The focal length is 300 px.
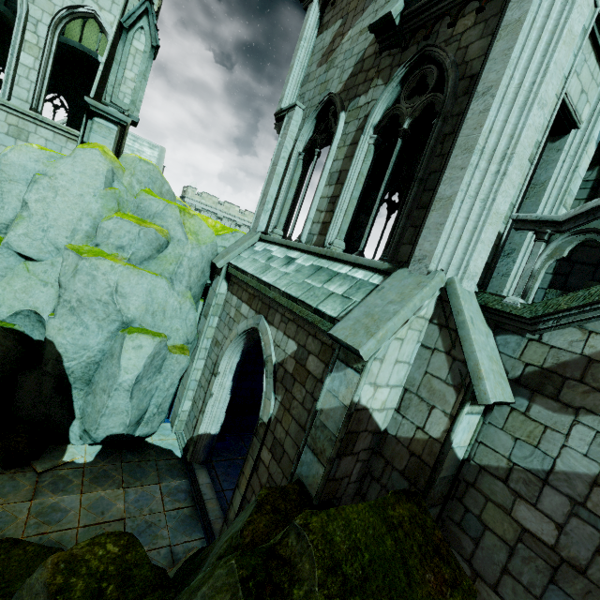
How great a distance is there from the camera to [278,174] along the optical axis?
33.0 feet

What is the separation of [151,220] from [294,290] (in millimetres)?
5602

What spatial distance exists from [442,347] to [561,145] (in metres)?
4.87

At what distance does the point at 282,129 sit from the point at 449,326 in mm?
8887

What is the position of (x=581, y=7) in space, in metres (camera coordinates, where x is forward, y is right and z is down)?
(4.16, 3.91, -4.07)

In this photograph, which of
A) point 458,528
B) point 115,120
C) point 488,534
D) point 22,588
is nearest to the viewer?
point 22,588

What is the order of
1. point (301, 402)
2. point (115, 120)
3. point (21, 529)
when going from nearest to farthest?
point (301, 402) → point (21, 529) → point (115, 120)

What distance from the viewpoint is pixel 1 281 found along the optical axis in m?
8.25

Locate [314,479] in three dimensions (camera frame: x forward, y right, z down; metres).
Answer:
(4.64, 0.22, 2.78)

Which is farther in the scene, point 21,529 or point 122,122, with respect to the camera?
point 122,122

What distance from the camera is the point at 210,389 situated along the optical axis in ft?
30.3

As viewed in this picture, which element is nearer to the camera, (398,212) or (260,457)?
(260,457)

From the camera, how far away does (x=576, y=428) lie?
3.69 meters

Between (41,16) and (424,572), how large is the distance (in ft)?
61.8

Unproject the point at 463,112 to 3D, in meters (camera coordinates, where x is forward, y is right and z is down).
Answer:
(4.98, 2.72, -3.12)

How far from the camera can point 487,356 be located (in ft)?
13.7

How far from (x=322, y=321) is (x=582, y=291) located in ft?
11.9

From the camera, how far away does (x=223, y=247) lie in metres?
10.4

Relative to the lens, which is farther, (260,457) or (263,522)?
(260,457)

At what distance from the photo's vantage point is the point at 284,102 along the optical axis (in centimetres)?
1048

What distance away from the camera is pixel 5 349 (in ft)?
26.7

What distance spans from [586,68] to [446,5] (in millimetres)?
2761

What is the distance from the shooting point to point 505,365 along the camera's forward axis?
14.5 feet
